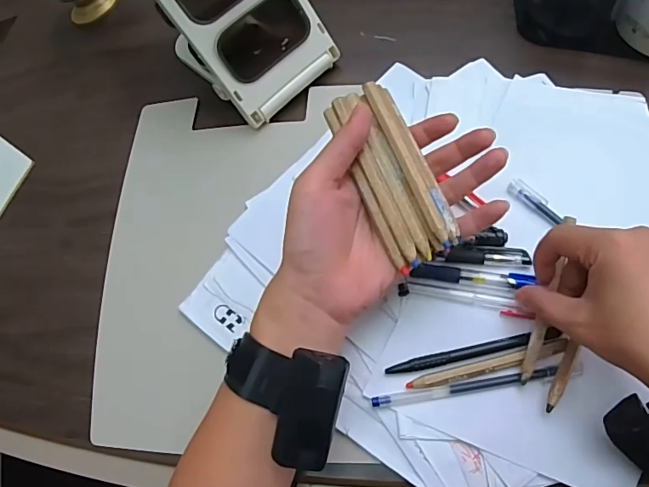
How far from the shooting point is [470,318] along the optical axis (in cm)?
36.0

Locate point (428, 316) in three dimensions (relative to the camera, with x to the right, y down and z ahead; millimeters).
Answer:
(74, 52, 366)

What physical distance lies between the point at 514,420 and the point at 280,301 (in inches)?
7.03

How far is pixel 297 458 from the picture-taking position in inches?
11.09

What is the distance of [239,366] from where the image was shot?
316 millimetres

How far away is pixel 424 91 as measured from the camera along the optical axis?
1.410 feet

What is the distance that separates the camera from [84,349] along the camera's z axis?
405mm

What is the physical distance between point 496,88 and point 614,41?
161 millimetres

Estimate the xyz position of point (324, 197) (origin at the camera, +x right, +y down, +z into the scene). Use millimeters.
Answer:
(0, -27, 303)

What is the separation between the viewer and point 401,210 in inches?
12.37

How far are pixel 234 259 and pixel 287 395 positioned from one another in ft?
0.48

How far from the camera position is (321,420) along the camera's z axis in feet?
0.91

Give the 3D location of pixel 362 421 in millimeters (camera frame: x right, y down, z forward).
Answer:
(25, 123, 348)

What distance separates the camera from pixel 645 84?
414 mm

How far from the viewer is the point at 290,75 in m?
0.44
